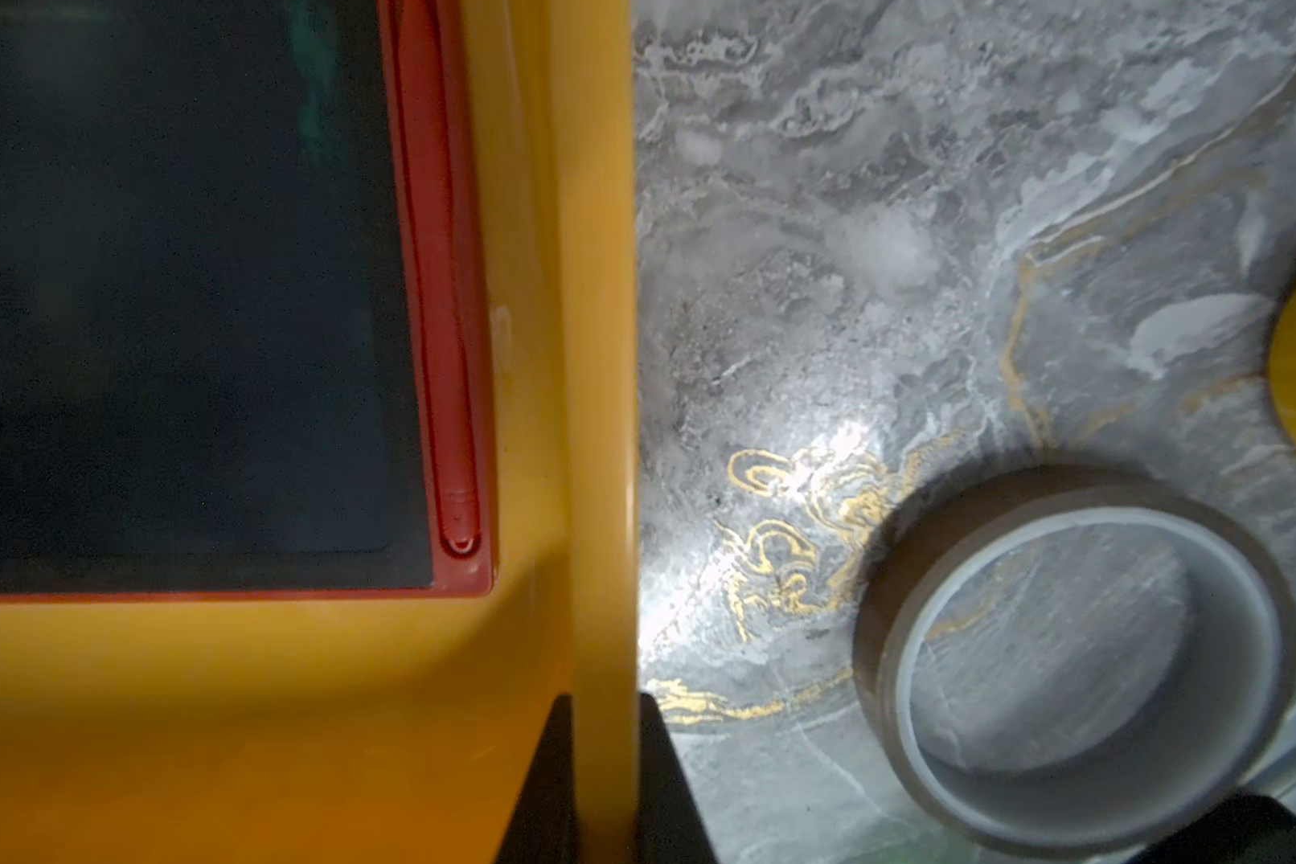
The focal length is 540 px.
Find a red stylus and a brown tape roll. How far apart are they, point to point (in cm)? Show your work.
Red stylus: pixel (419, 63), depth ≈ 11.5 cm
Brown tape roll: pixel (1126, 794), depth ≈ 13.8 cm
Offset in the image plane ≈ 23.5 cm
Depth offset = 13.8 − 11.5 = 2.3 cm
Distance = √(offset in the image plane² + depth offset²) = √(23.5² + 2.3²) = 23.6 cm
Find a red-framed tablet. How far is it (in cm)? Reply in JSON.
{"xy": [226, 432], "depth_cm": 13.8}
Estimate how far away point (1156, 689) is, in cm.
13.9
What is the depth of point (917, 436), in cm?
13.0
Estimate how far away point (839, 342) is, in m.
0.127
